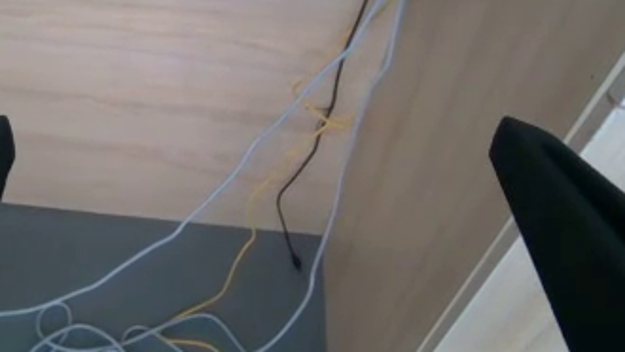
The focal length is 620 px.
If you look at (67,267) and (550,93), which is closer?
(550,93)

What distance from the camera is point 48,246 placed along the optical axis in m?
1.146

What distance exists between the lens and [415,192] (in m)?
0.790

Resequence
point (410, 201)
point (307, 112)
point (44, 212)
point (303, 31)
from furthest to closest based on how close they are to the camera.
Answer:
point (44, 212) > point (307, 112) > point (303, 31) > point (410, 201)

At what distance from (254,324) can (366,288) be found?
0.282 m

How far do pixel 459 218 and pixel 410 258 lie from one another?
0.137 metres

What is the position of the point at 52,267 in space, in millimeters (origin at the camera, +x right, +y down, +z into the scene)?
(-483, 173, 1124)

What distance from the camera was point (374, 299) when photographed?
0.908 meters

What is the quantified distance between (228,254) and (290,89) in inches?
14.43

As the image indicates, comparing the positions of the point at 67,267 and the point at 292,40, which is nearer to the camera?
the point at 292,40

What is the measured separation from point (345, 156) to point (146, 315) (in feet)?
1.481

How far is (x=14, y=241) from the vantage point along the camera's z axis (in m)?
1.139

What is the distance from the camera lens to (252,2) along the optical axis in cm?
89.9

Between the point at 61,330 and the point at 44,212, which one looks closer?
the point at 61,330

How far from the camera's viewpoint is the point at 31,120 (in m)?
1.036

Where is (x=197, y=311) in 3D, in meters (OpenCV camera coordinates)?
(-0.206, 0.244, 1.125)

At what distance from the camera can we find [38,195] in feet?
3.880

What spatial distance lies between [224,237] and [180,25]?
18.20 inches

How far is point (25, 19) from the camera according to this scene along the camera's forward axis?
35.05 inches

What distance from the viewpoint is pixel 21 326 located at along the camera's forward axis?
1.051 m

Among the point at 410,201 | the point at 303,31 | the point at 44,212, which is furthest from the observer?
the point at 44,212

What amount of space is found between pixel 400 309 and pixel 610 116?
411 mm

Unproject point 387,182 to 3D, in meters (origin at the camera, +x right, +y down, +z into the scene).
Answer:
(0.100, 0.010, 0.902)
